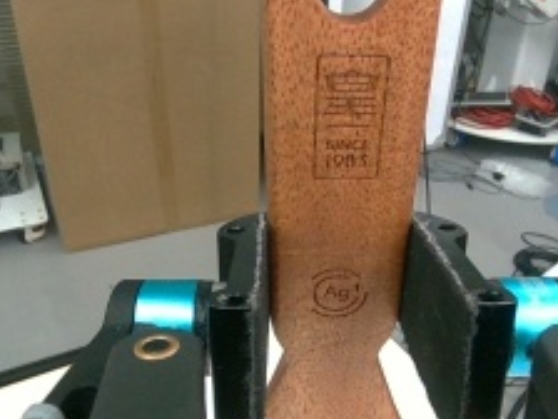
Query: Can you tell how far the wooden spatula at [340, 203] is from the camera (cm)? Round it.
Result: 9 centimetres
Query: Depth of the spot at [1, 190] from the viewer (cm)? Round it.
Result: 207 centimetres
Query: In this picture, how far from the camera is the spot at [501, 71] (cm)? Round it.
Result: 295 centimetres
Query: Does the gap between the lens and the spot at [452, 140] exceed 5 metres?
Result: no
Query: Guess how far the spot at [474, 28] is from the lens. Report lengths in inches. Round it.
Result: 118 inches
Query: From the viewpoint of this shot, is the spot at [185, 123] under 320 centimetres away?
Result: yes
